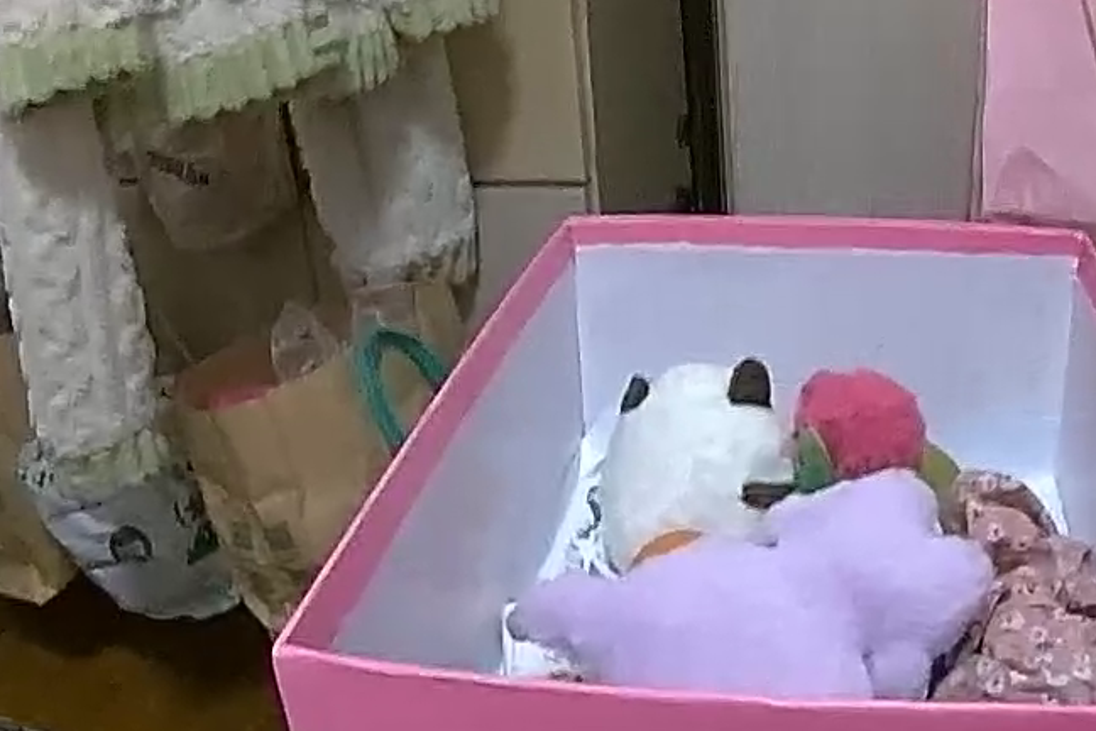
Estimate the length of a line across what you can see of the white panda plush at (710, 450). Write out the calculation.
Actual span: about 6.7 cm
Endpoints: (596, 482), (785, 431)
Span in the image = sqrt((785 - 596)^2 + (482 - 431)^2) = 196 px
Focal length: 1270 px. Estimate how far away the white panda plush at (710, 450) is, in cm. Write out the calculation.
Depth = focal length * actual span / span in the image = 1270 * 6.7 / 196 = 43.4 cm
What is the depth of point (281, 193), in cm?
138.5
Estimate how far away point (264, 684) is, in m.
1.428
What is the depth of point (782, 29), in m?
1.135
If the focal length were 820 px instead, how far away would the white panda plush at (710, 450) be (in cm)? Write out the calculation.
Depth = focal length * actual span / span in the image = 820 * 6.7 / 196 = 28.0 cm
